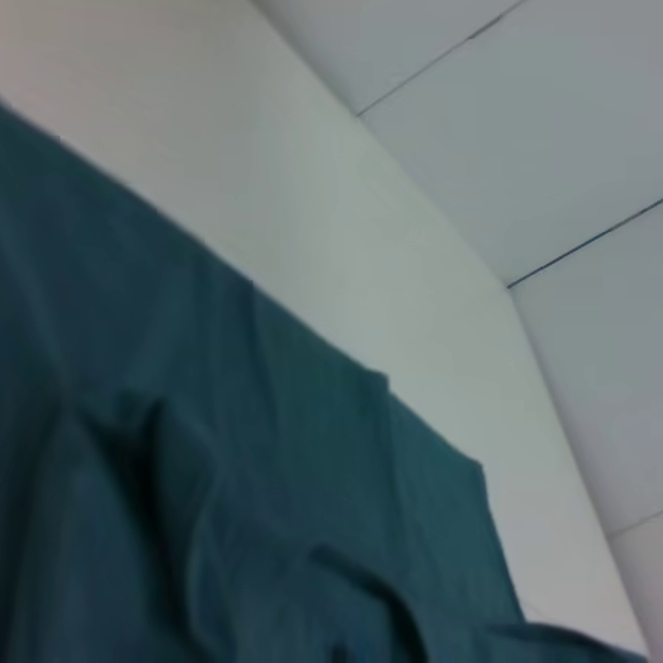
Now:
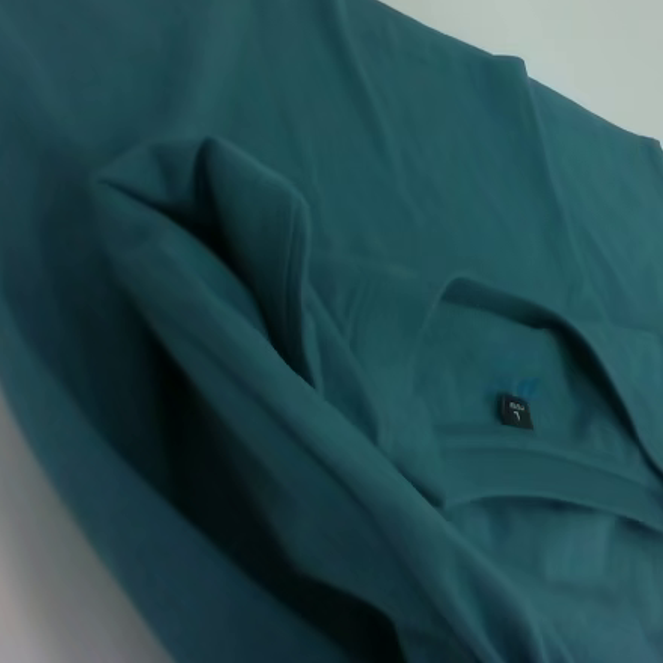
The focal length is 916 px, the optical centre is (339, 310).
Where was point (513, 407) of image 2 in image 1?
[346, 661]
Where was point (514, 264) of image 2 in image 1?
[361, 542]
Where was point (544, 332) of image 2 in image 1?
[381, 602]
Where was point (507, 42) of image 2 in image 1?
[375, 361]
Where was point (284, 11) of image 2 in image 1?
[217, 304]
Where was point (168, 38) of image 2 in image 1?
[133, 308]
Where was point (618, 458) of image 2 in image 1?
out of view
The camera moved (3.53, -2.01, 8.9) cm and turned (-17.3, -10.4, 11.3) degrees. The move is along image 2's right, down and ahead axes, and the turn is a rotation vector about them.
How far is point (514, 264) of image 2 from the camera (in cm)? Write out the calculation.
In image 1: (361, 542)
Lens distortion: small
Corrected for the turn = (361, 542) rotated by (17.3, 10.4, -11.3) degrees = (545, 238)
Shift in x = 545 − 514 = 31 px
Pixels from centre = 545 − 339 = 206 px
Depth = (focal length × move right − pixels from centre × move ahead) / shift = (916 × 3.53 − 206 × 8.9) / 31 = (3233.48 − 1833.4) / 31 = 1400.08 / 31 = 45.2 cm
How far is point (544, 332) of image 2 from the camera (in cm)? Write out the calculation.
In image 1: (381, 602)
Lens distortion: small
Corrected for the turn = (381, 602) rotated by (17.3, 10.4, -11.3) degrees = (574, 291)
Shift in y = 291 − 332 = -41 px
Pixels from centre = 291 − 310 = -19 px
Depth = (focal length × move down − pixels from centre × move ahead) / shift = (916 × (-2.01) − (-19) × 8.9) / (-41) = (-1841.16 − (-169.1)) / (-41) = -1672.06 / (-41) = 40.8 cm
